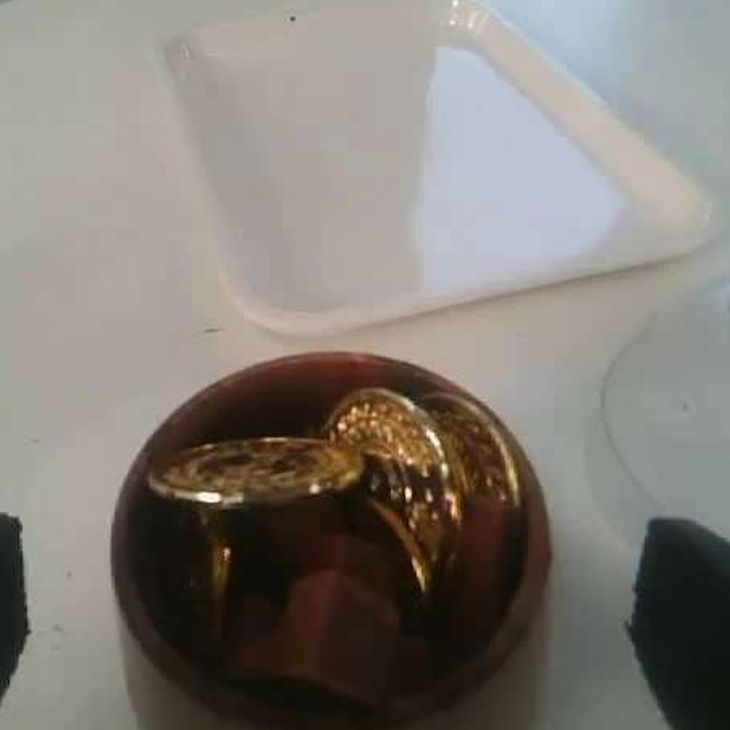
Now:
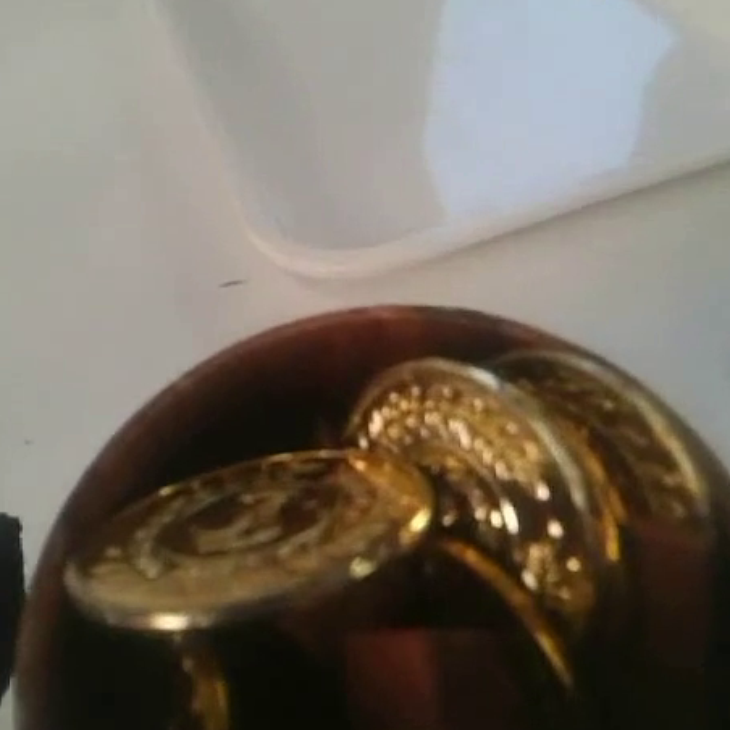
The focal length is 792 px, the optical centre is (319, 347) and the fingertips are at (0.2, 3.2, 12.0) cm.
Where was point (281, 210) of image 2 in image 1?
[258, 277]
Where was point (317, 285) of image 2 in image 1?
[281, 337]
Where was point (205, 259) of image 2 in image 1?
[191, 311]
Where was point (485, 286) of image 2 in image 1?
[416, 347]
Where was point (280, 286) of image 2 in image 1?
[250, 336]
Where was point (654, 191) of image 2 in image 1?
[558, 287]
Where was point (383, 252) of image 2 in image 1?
[336, 316]
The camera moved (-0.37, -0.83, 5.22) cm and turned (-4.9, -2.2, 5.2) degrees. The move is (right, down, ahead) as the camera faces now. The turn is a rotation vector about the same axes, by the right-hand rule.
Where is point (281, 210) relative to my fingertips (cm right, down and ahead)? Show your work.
Same point in image 1: (258, 277)
Lens distortion: small
With the camera's turn undone = (258, 277) rotated by (4.9, 2.2, -5.2) degrees = (279, 213)
Disparity in y = 213 - 210 = 3 px, too small to triangulate
Depth ≈ 22.1 cm
Right of the camera = (x - centre x) * depth / focal length = (281 - 319) * 22.1 / 792 = -1.1 cm
Down from the camera = (y - centre y) * depth / focal length = (210 - 347) * 22.1 / 792 = -3.8 cm
Offset = (right, down, depth) - fingertips = (-1.1, -3.8, 22.1) - (0.2, 3.2, 12.0) = (-1.3, -7.0, 10.1) cm
Between the fingers? no
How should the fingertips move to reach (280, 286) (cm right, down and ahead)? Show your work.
Same point in image 1: (250, 336)
Lens distortion: small
With the camera's turn undone = (250, 336) rotated by (4.9, 2.2, -5.2) degrees = (276, 273)
Disparity in y = 273 - 286 = -13 px
Pixels from centre = 273 - 347 = -74 px
Depth = (focal length * move down - pixels from centre * move ahead) / disparity = (792 * (-0.83) - (-74) * 5.22) / (-13) = (-657.36 - (-386.28)) / (-13) = -271.08 / (-13) = 20.9 cm
Right of the camera = (x - centre x) * depth / focal length = (280 - 319) * 20.9 / 792 = -1.0 cm
Down from the camera = (y - centre y) * depth / focal length = (286 - 347) * 20.9 / 792 = -1.6 cm
Offset = (right, down, depth) - fingertips = (-1.0, -1.6, 20.9) - (0.2, 3.2, 12.0) = (-1.2, -4.8, 8.9) cm
Between the fingers? no
